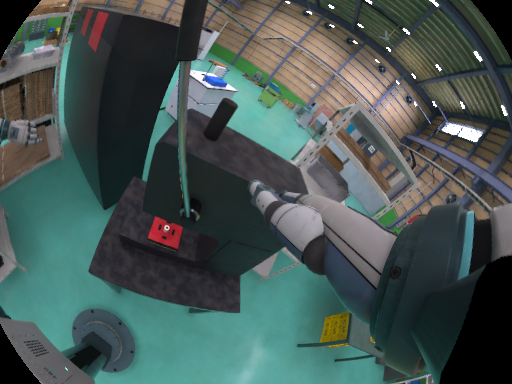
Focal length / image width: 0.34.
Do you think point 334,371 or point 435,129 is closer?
point 334,371

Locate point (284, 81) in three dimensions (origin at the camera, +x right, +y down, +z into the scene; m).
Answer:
(2.180, -8.454, 11.308)

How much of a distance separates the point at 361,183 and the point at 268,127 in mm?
4724

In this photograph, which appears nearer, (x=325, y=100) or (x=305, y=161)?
(x=305, y=161)

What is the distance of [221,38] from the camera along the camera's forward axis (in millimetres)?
11042

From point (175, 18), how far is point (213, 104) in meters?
12.334

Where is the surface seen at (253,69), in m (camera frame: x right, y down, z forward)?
(-0.201, -9.868, 11.578)

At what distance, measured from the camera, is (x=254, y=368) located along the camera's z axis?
1.070 meters

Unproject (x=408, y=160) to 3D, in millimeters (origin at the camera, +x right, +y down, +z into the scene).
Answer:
(10154, -2097, 8275)

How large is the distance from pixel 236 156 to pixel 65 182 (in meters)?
2.044

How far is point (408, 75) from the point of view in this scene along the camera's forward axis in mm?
6899

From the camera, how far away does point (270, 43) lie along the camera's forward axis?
1011.4 cm

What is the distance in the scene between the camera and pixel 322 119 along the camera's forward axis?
32.671ft

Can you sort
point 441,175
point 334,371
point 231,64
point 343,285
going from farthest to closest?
point 231,64, point 441,175, point 334,371, point 343,285

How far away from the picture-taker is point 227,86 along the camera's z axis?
9.134 feet

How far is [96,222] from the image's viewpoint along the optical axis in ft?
3.668

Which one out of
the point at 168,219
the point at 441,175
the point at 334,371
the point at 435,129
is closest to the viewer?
the point at 168,219

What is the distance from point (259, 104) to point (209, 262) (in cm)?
753.5

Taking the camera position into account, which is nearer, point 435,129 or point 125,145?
point 125,145

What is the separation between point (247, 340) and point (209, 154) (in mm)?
1800

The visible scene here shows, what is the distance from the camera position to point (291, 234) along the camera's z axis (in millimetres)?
89

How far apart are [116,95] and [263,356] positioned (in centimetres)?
244.0

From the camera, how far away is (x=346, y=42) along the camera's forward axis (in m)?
7.910
